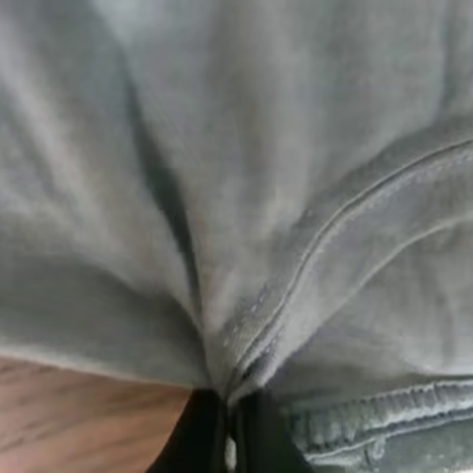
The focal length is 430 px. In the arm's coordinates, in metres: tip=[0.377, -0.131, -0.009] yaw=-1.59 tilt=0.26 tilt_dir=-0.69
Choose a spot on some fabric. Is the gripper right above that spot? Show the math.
Fabric: pixel (300, 197)
Going straight down, the gripper lands at: (227, 377)
Gap right in the image ≈ 0.016 m
Gap up in the image ≈ 0.041 m
Image right, in the arm's axes = (cos(yaw), sin(yaw)) = (cos(-1.59), sin(-1.59)) = (-0.019, -1.000)
Image up, in the arm's axes = (-sin(yaw), cos(yaw)) = (1.000, -0.019)
Move = gap right * image right + gap up * image up = 0.016 * (-0.019, -1.000) + 0.041 * (1.000, -0.019) = (0.041, -0.017) m
New position = tip + move = (0.377, -0.131) + (0.041, -0.017) = (0.418, -0.148) m
Length of the move = sqrt(0.041^2 + (-0.017)^2) = 0.044 m
Lined up (within 0.02 m)? 0.044 >= 0.02, so no
